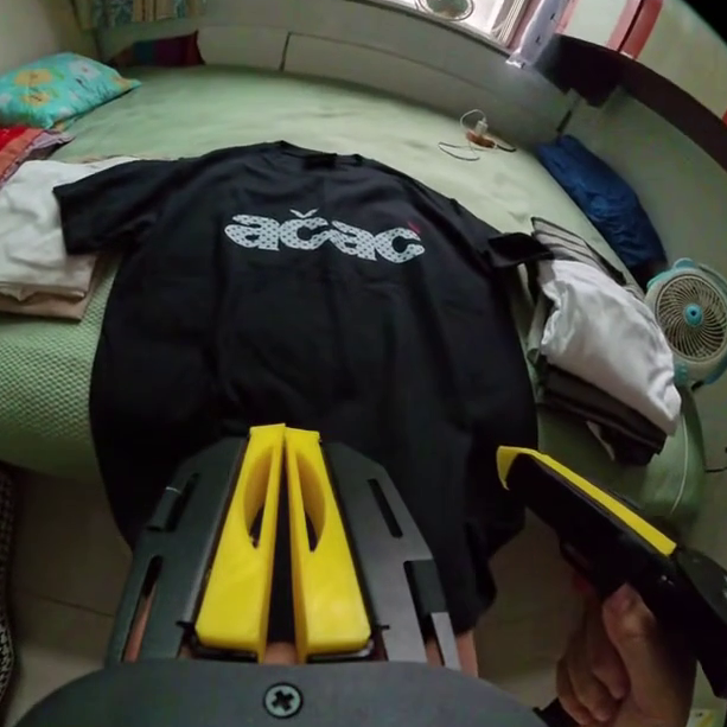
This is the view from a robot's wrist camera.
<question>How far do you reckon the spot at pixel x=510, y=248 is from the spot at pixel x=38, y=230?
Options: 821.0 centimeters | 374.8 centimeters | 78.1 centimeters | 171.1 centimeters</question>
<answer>78.1 centimeters</answer>
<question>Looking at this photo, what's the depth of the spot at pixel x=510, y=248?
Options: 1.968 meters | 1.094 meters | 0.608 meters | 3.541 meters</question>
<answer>0.608 meters</answer>
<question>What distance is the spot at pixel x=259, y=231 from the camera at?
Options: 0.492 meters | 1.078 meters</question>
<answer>0.492 meters</answer>
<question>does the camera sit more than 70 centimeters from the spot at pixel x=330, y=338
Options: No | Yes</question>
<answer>No</answer>
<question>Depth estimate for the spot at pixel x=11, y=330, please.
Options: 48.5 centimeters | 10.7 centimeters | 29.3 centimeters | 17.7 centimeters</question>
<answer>29.3 centimeters</answer>
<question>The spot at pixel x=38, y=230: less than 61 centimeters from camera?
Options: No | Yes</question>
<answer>Yes</answer>
